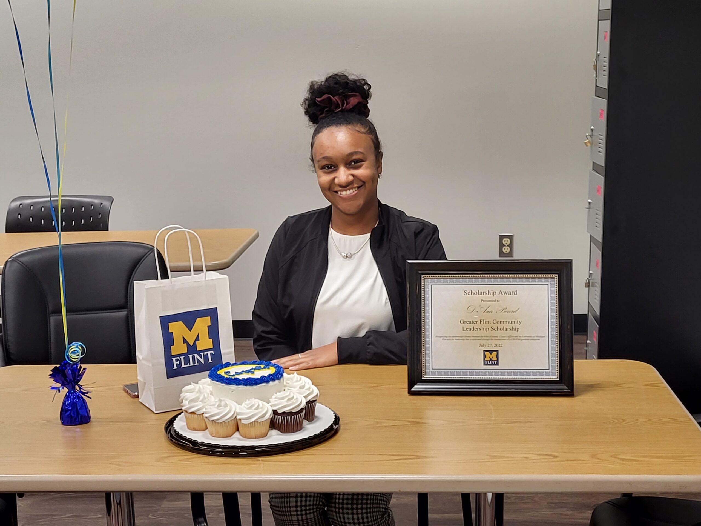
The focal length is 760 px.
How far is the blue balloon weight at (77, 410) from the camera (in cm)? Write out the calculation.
Opposite edges: (73, 390), (73, 425)
True span ≈ 6.3 cm
Apparent span = 425 − 390 = 35 px
Distance = focal length × true span / apparent span = 760 × 6.3 / 35 = 136.8 cm
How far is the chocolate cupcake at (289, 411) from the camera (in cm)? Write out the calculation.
Opposite edges: (287, 389), (287, 433)
True span ≈ 7.2 cm
Apparent span = 433 − 389 = 44 px
Distance = focal length × true span / apparent span = 760 × 7.2 / 44 = 124.4 cm
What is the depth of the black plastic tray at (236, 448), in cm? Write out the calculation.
Opposite edges: (165, 434), (339, 430)
True span ≈ 27.4 cm
Apparent span = √((339 − 165)² + (434 − 430)²) = 174 px
Distance = focal length × true span / apparent span = 760 × 27.4 / 174 = 119.7 cm
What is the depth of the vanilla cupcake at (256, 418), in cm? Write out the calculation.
Opposite edges: (254, 398), (254, 438)
True span ≈ 6.5 cm
Apparent span = 438 − 398 = 40 px
Distance = focal length × true span / apparent span = 760 × 6.5 / 40 = 123.5 cm
